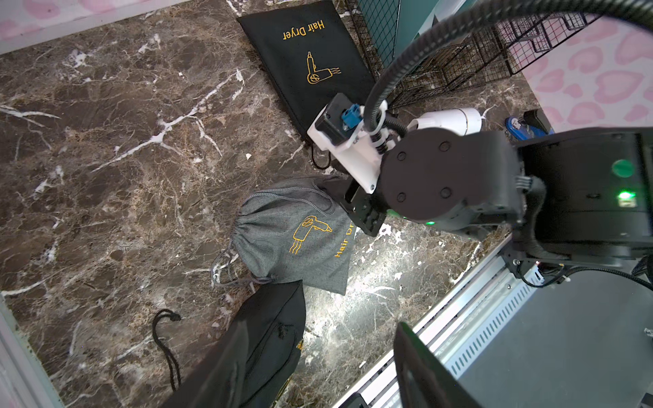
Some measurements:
Compared with the jaws, is the grey pouch on the left or the right? Reply in plain English. Pretty sure it's left.
what depth is the grey pouch at
Roughly is fine. Reply in plain English. The depth is 35 cm.
